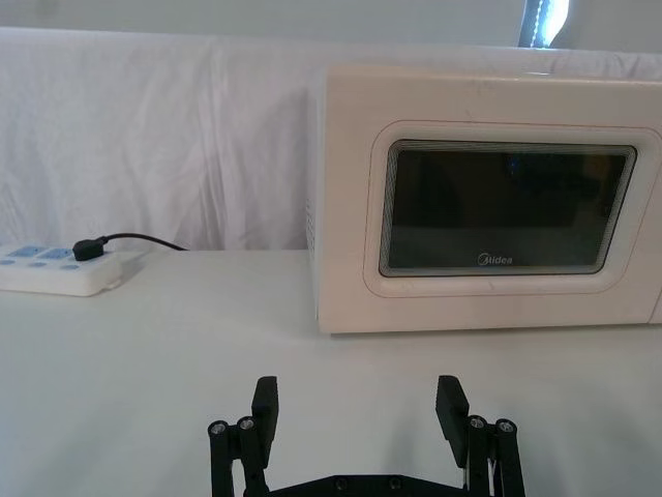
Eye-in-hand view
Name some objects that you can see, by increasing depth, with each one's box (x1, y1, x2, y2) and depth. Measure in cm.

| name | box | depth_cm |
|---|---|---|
| pink microwave oven | [307, 66, 662, 333] | 36.0 |
| white power strip | [0, 245, 122, 296] | 47.9 |
| black power plug | [72, 233, 186, 261] | 50.2 |

